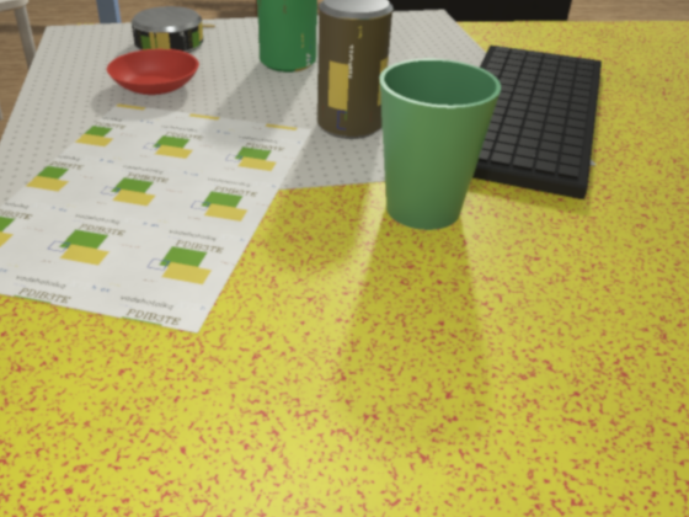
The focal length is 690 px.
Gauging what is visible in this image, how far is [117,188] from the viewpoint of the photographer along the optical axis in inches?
22.76

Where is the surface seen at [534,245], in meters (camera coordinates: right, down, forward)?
(0.146, -0.010, 0.541)

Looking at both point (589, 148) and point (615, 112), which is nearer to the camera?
point (589, 148)

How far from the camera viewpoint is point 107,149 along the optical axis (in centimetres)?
63.1

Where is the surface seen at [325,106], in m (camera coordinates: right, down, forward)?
(-0.018, -0.144, 0.651)

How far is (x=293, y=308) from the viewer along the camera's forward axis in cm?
47.1

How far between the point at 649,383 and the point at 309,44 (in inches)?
20.41

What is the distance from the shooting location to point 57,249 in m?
0.509

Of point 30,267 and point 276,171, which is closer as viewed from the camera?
point 30,267

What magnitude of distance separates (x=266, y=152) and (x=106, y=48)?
0.329 metres

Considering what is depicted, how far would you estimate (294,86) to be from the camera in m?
0.757

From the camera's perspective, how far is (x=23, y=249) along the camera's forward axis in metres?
0.507

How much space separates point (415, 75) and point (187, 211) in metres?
0.212

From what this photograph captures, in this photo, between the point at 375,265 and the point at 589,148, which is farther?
the point at 589,148

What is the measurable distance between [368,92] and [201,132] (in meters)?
0.167

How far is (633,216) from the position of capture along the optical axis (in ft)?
1.900

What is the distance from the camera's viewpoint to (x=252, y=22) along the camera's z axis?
0.917 m
